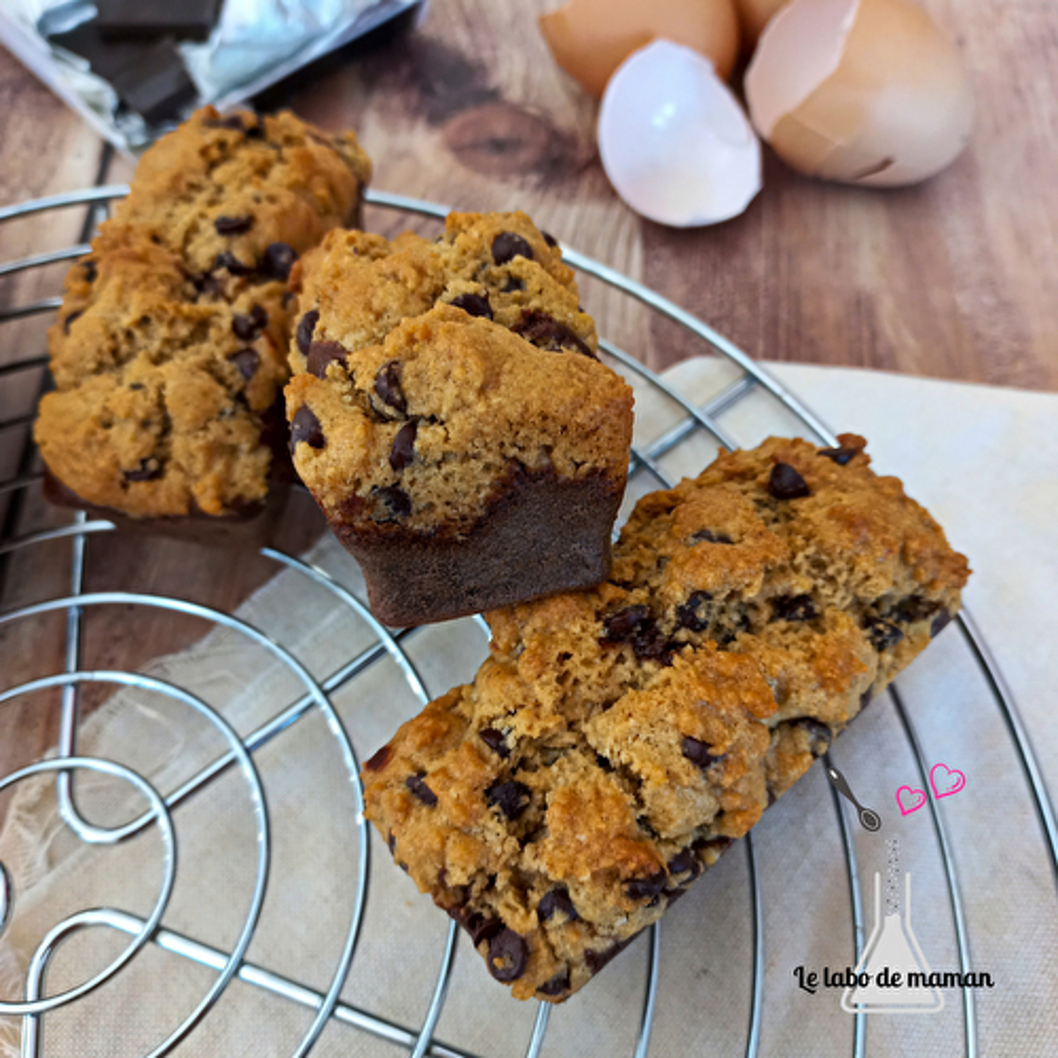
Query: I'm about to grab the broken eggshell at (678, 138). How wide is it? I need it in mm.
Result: About 43 mm.
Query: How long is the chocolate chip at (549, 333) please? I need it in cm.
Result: Probably 1.2 cm.
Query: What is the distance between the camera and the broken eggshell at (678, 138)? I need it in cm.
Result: About 29.3 cm from the camera.
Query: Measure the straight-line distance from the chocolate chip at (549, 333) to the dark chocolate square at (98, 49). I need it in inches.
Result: Approximately 6.4 in.
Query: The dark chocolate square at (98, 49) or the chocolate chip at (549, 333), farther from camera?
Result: The dark chocolate square is the farther one.
